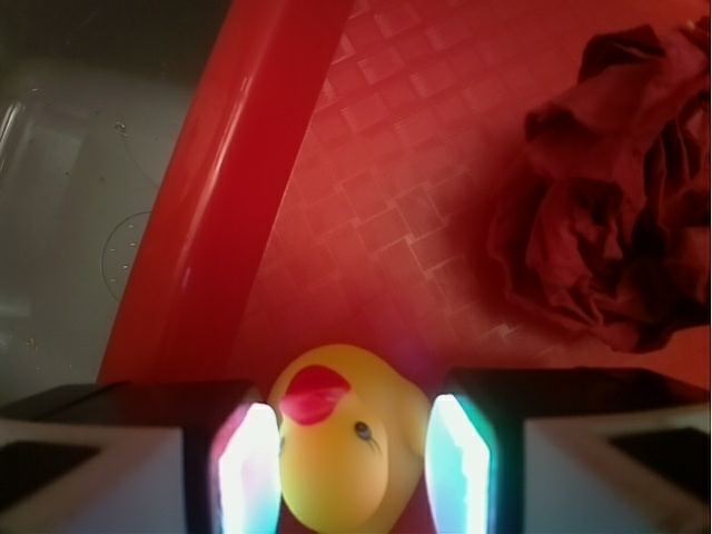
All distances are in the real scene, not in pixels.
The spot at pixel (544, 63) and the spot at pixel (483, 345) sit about 0.07 meters from each other.
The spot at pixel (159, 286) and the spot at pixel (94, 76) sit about 0.09 meters from each other.
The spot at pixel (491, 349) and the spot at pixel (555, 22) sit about 0.09 meters from each other.
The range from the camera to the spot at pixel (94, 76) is 0.11 meters.
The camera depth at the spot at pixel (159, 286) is 0.08 meters.
